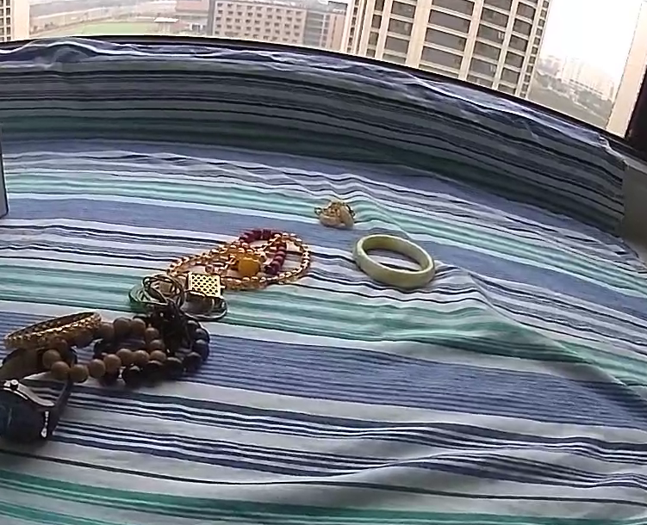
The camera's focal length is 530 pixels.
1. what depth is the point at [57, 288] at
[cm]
Approximately 37.5 cm.
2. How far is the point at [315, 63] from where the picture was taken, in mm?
Approximately 706 mm.
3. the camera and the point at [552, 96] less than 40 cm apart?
No.
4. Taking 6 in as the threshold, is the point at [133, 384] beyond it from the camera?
Yes.
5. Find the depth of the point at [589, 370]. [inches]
Approximately 15.8 in.
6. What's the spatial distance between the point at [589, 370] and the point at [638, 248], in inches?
Approximately 18.4 in.
